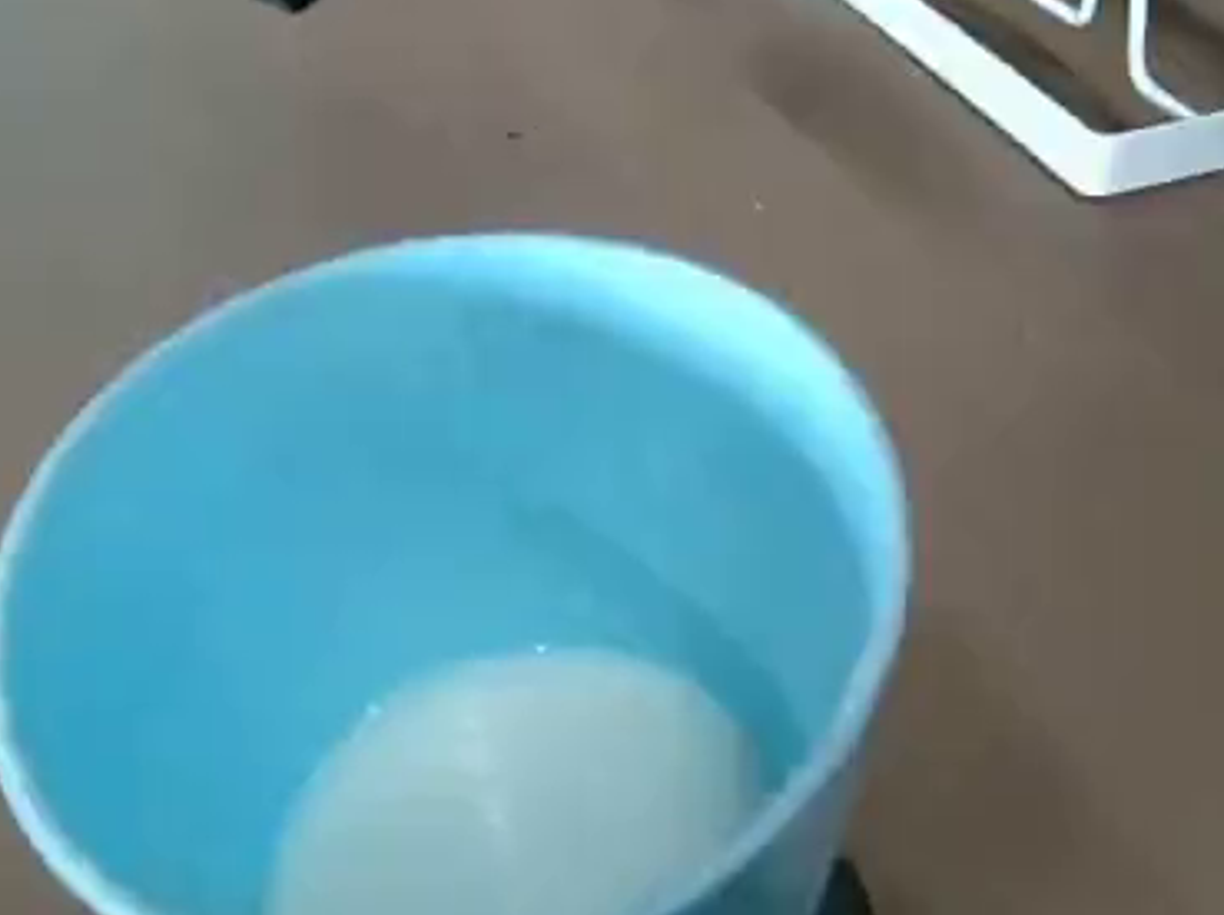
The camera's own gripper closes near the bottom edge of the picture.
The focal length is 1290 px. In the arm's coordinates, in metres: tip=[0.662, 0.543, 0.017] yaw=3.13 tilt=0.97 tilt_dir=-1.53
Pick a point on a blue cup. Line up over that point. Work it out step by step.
Blue cup: pixel (449, 515)
Spot straight below the gripper: (547, 902)
Gap right in the image ~ -0.007 m
Gap up in the image ~ 0.025 m
Image right, in the arm's axes = (cos(yaw), sin(yaw)) = (cos(3.13), sin(3.13)) = (-1.000, 0.012)
Image up, in the arm's axes = (-sin(yaw), cos(yaw)) = (-0.012, -1.000)
Move = gap right * image right + gap up * image up = -0.007 * (-1.000, 0.012) + 0.025 * (-0.012, -1.000) = (0.007, -0.025) m
New position = tip + move = (0.662, 0.543) + (0.007, -0.025) = (0.669, 0.518) m
Length of the move = sqrt(0.007**2 + (-0.025)**2) = 0.026 m
Lined up before the move (within 0.02 m)? 0.026 >= 0.02, so no
